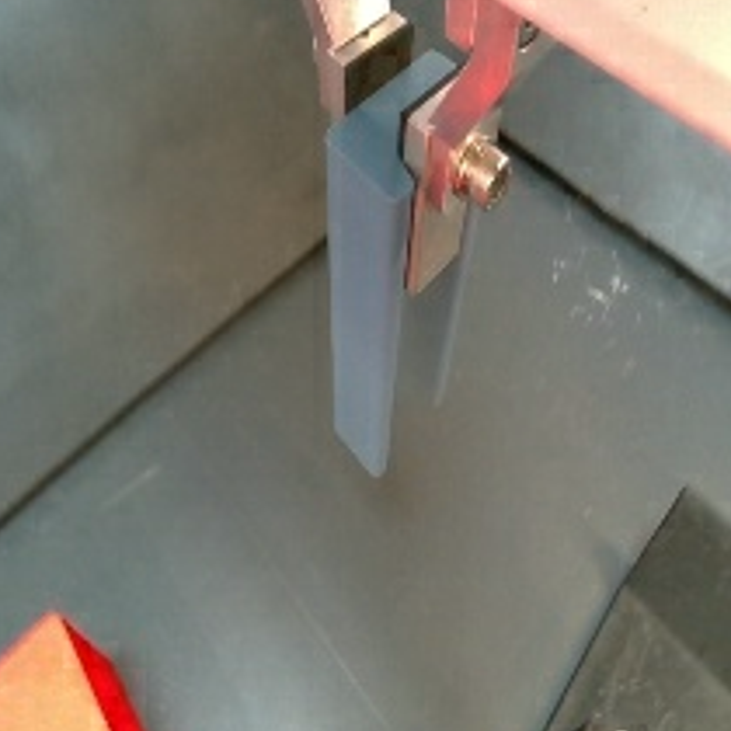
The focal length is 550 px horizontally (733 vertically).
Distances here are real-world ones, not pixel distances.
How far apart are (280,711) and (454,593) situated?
0.265ft

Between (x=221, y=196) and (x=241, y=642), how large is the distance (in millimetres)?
168

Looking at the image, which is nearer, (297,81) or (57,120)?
(57,120)

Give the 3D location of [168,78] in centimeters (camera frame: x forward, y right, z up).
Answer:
(27.1, -10.0, 11.0)

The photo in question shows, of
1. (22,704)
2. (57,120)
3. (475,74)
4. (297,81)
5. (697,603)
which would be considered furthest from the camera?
(297,81)

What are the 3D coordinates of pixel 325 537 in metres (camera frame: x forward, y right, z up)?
(0.251, -0.018, -0.059)

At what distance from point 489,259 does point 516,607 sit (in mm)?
154

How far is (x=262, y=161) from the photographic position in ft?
0.984

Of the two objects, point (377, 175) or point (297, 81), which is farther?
point (297, 81)

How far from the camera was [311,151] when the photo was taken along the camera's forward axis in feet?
1.035

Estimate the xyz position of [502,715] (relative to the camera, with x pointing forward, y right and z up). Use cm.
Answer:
(21.9, 5.4, -10.4)

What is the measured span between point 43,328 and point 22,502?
0.203ft

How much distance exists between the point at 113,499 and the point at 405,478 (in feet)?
0.456

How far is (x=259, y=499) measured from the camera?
25.9cm

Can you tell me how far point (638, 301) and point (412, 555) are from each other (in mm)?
176

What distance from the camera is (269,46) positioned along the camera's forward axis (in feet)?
0.977

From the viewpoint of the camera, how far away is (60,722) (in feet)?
0.559

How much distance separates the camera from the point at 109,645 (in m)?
0.229

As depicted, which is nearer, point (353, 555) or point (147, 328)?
point (353, 555)

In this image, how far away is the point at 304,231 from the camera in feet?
1.038

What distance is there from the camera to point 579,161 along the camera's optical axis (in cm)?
34.1

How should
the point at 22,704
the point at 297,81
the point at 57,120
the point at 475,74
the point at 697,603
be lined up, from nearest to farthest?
the point at 475,74
the point at 22,704
the point at 697,603
the point at 57,120
the point at 297,81

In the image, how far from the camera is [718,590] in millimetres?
216
